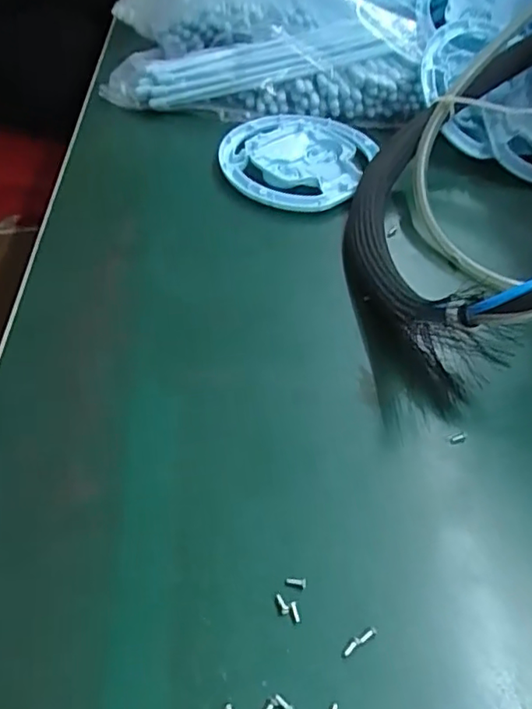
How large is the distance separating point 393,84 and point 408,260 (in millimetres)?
159

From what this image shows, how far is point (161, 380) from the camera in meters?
0.284

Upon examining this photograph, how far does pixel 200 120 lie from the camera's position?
1.479 feet

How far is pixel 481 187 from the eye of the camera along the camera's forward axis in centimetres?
40.5

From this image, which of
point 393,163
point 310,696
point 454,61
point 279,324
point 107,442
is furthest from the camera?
point 454,61

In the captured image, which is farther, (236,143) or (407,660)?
(236,143)

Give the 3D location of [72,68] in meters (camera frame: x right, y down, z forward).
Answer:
(-0.216, -0.319, 0.667)

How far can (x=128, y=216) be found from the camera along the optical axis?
1.187 ft

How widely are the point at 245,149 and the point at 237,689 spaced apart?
0.322 meters

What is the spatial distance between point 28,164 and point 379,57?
1.813 feet

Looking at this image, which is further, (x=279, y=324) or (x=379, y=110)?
(x=379, y=110)

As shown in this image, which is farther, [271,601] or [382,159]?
[382,159]

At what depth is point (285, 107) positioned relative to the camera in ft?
1.485

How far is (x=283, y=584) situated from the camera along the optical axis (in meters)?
0.214

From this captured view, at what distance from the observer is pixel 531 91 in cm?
41.0

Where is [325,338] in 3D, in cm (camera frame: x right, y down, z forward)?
(3.0, -0.8, 30.0)

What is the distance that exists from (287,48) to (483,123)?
0.157 meters

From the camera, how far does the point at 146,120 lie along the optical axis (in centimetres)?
44.0

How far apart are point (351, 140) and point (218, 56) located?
0.131 metres

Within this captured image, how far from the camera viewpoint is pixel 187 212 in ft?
1.186

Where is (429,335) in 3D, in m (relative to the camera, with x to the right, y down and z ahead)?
(0.076, -0.009, 0.276)

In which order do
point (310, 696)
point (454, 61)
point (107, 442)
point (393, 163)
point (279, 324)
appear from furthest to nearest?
point (454, 61)
point (393, 163)
point (279, 324)
point (107, 442)
point (310, 696)

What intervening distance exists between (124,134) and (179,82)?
0.215 ft
